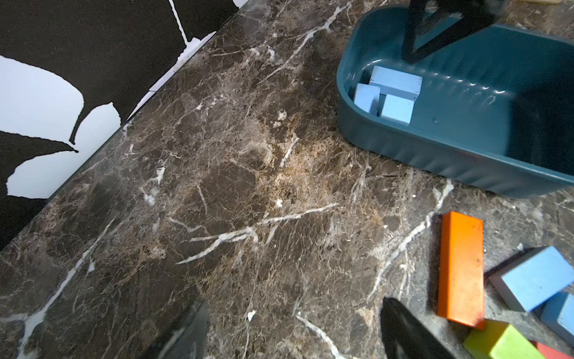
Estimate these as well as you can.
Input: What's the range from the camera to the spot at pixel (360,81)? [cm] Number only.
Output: 29.6
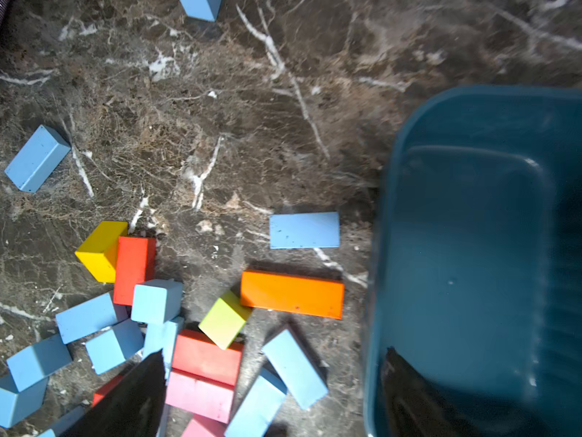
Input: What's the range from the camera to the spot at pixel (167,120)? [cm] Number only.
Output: 23.8
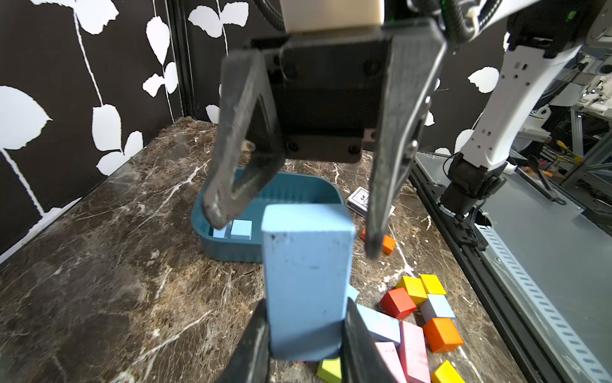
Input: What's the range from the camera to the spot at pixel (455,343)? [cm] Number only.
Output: 27.7
